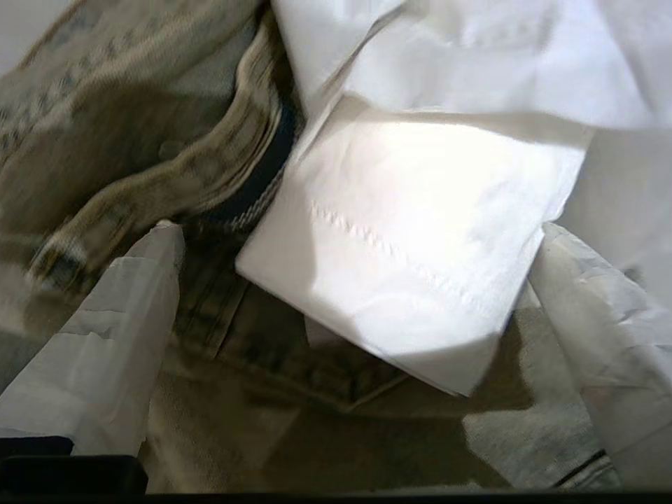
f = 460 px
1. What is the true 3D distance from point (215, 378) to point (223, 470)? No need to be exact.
2 cm
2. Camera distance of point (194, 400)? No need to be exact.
10 cm
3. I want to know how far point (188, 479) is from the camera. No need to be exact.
9 cm
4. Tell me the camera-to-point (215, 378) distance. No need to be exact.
10 cm
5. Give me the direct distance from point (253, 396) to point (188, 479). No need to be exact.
2 cm
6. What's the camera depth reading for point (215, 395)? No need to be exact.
10 cm
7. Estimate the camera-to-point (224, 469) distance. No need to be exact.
9 cm
